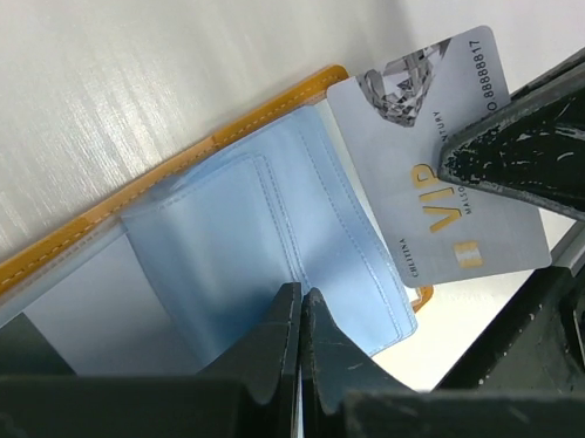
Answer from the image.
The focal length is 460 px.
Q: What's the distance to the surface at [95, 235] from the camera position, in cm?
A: Approximately 11 centimeters.
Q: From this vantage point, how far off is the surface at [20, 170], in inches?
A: Approximately 4 inches.
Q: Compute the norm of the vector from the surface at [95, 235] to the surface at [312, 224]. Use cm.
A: Approximately 7 centimeters.
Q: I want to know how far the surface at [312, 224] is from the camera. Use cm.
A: Approximately 15 centimeters.
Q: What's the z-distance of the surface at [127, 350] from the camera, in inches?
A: Approximately 4 inches.
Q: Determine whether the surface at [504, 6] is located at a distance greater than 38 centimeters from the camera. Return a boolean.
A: False
